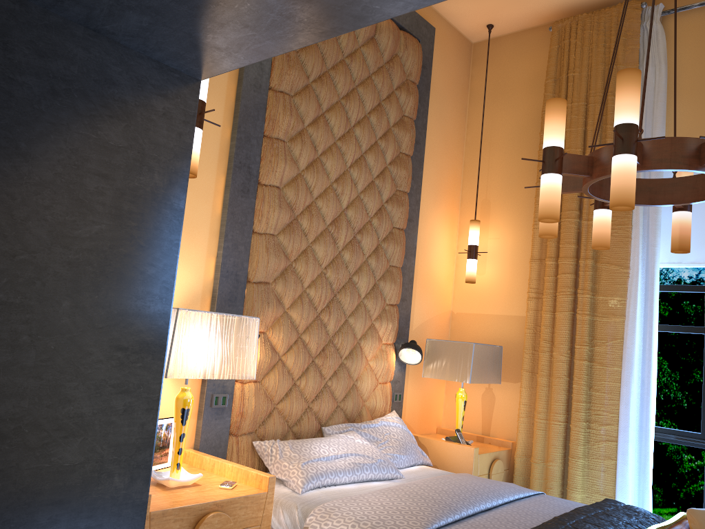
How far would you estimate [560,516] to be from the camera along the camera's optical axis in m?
2.99

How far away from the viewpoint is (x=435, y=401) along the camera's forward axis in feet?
17.2

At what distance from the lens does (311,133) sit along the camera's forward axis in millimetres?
3924

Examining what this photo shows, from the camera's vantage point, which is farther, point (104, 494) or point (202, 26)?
point (104, 494)

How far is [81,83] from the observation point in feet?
5.21

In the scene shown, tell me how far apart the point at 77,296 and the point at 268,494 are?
5.28 feet

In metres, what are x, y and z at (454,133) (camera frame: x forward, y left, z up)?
(5.42, -0.90, 1.28)

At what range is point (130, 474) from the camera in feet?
5.59

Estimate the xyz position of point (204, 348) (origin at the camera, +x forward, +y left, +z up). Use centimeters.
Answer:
(269, 65, -32)

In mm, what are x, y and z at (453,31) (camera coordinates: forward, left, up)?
(5398, -892, 2174)

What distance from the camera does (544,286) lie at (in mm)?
4675

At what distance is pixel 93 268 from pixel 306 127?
2506mm

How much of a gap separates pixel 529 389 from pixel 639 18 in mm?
2902

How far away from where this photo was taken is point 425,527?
275cm

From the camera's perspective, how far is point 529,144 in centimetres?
515

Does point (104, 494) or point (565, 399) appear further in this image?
point (565, 399)

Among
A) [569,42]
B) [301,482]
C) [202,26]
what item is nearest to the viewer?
[202,26]

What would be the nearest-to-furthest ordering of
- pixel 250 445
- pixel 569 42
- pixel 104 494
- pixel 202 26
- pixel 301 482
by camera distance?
pixel 202 26 < pixel 104 494 < pixel 301 482 < pixel 250 445 < pixel 569 42

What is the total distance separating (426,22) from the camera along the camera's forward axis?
16.3ft

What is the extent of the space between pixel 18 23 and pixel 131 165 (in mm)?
424

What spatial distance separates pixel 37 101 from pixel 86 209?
0.28 metres

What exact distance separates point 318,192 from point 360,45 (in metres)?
1.17
